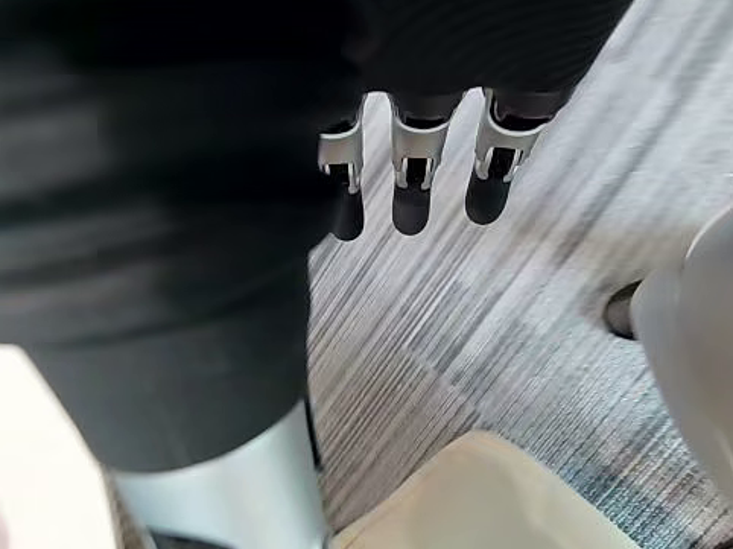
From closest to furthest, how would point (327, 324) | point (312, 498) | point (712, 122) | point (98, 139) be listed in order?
1. point (98, 139)
2. point (312, 498)
3. point (712, 122)
4. point (327, 324)

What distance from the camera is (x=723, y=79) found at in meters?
0.49

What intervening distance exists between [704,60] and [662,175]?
0.14 m

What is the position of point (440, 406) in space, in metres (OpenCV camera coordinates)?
(0.099, 0.176, 0.610)

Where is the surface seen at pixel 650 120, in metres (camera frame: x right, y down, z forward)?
(0.328, -0.178, 0.516)

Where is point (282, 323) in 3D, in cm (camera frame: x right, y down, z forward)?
(-1.2, 0.7, 6.5)

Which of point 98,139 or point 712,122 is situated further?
point 712,122

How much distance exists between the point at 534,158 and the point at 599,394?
294mm

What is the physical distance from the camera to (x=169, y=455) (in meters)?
0.06

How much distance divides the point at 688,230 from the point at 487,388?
294mm

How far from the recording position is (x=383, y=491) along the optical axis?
64.0cm

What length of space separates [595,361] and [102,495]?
1.786 ft

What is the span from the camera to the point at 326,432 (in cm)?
68.5

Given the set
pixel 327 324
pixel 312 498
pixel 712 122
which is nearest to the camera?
pixel 312 498

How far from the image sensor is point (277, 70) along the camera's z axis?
1.89 inches

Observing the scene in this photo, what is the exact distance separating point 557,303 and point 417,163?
0.45m

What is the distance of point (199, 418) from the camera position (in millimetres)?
62

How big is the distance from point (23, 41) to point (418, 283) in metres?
0.60

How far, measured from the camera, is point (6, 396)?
520 millimetres

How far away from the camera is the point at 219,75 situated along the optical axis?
45mm

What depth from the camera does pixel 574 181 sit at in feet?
1.80

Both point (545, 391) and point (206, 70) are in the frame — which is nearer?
point (206, 70)
